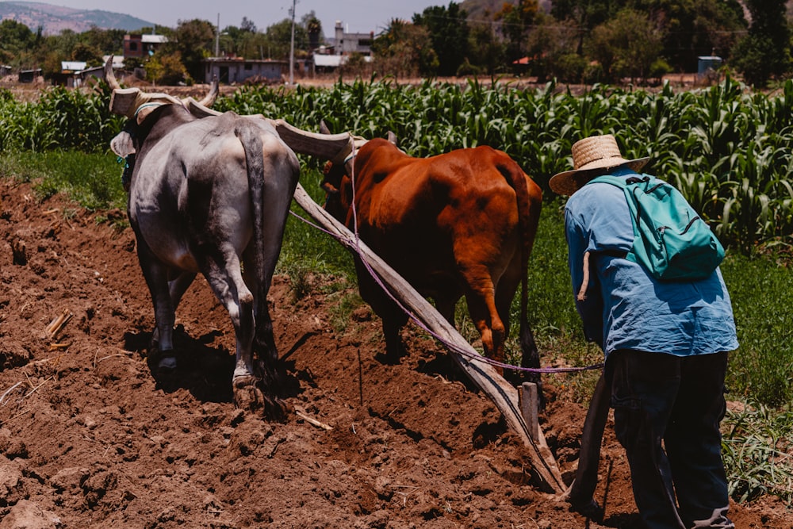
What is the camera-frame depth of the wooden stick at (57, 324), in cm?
734.8
